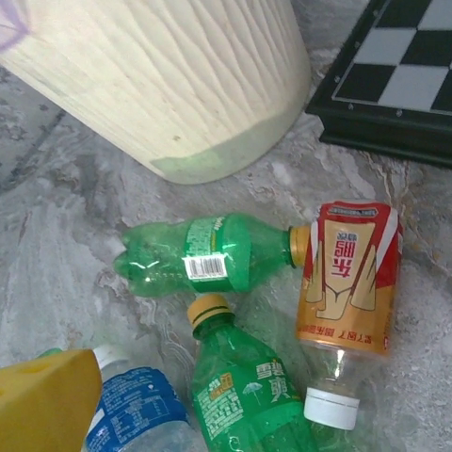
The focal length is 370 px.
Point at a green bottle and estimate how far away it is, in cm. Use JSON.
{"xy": [249, 407], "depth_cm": 19.9}
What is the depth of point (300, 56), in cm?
35.2
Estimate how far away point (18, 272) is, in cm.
44.3
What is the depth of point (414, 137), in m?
0.27
